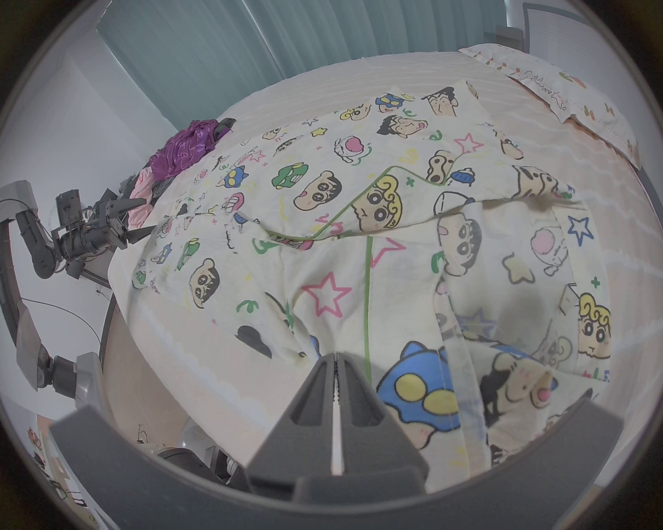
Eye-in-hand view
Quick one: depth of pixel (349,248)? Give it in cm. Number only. 10.1
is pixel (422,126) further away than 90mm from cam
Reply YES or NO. YES.
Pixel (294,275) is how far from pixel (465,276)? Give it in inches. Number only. 4.0
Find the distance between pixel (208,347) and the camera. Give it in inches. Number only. 5.1
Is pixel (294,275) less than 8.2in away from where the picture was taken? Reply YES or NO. YES.
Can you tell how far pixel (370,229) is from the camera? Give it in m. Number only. 0.129
